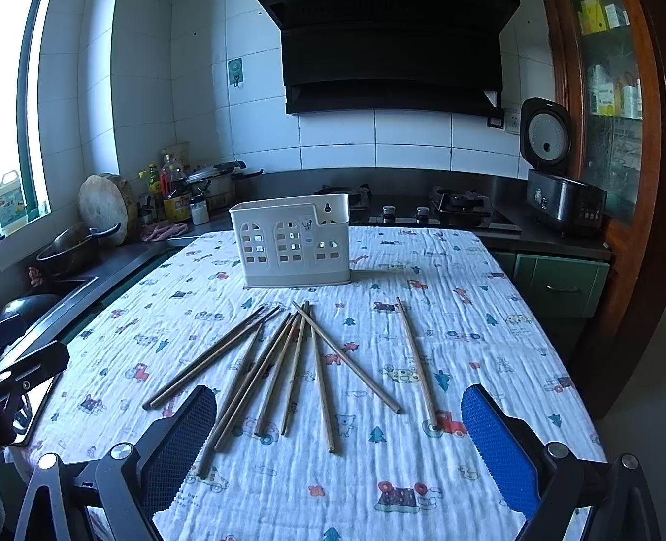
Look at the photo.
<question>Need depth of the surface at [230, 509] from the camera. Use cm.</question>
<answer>18 centimeters.</answer>
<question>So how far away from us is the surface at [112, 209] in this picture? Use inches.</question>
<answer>35 inches.</answer>
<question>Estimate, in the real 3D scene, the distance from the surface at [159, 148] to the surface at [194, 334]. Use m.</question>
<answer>1.23 meters.</answer>
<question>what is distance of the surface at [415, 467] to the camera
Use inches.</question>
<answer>8 inches.</answer>
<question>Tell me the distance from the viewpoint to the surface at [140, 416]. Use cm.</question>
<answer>27 centimeters.</answer>
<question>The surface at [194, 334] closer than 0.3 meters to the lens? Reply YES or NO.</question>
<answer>NO.</answer>
